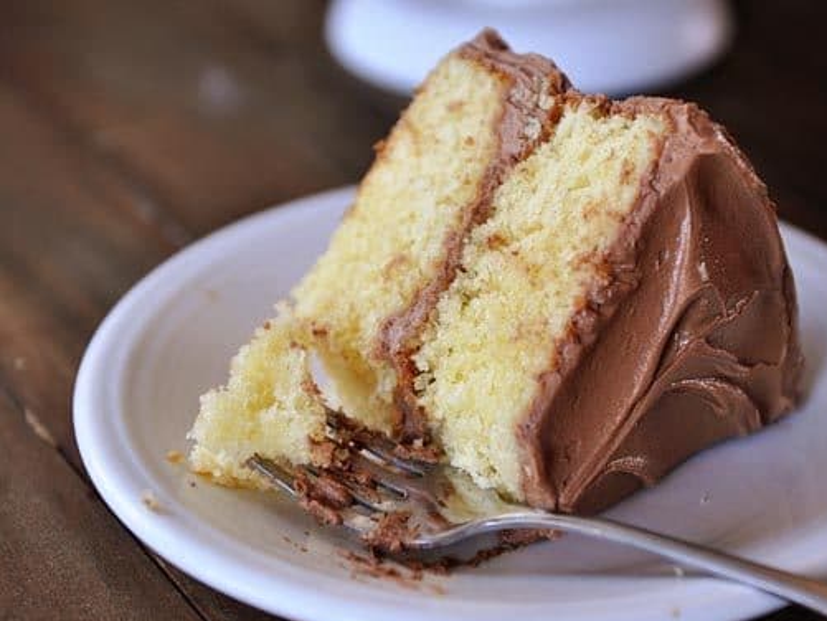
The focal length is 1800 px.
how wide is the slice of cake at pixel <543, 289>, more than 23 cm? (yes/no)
No.
